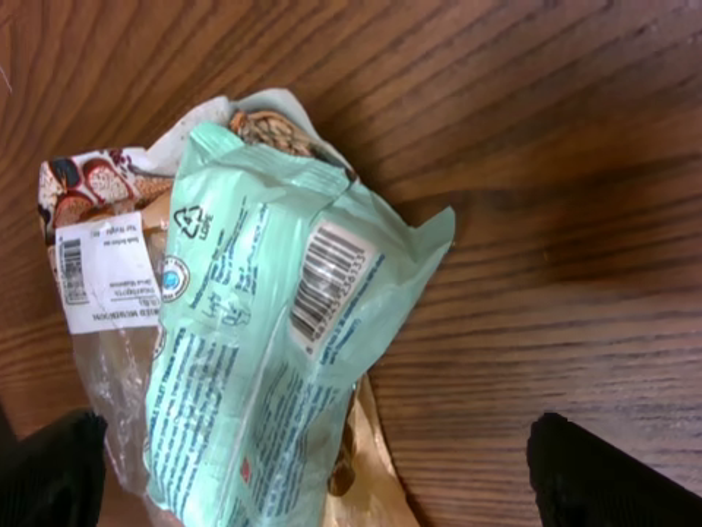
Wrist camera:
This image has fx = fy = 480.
From where the picture was taken, point x=527, y=479 is about 14.6 cm away.
The distance separating point x=451, y=300 and point x=527, y=479 is roughly 6.0 cm.
Point x=451, y=300 has a depth from the camera of 13.9 cm.
Point x=258, y=142 sits 13.6 cm from the camera.
Relative to the camera, point x=593, y=450 sits at a depth of 7.7 cm.
